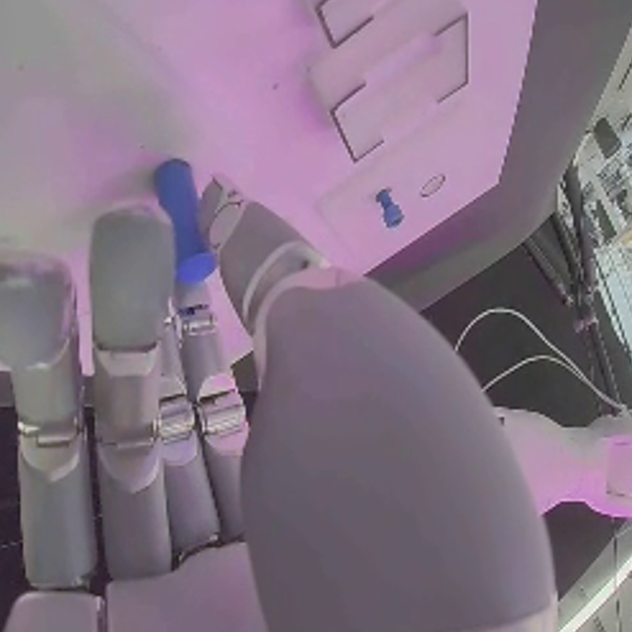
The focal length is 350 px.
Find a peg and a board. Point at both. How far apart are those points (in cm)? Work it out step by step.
Peg: pixel (182, 216), depth ≈ 12.3 cm
Board: pixel (42, 57), depth ≈ 7.9 cm
Gap in the image plane ≈ 5.1 cm
Depth gap = 12.3 - 7.9 = 4.4 cm
Total distance = √(gap in the image plane² + depth gap²) = √(5.1² + 4.4²) = 6.7 cm
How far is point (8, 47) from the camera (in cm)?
7.1
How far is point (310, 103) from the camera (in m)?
0.15
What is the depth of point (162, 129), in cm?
12.5
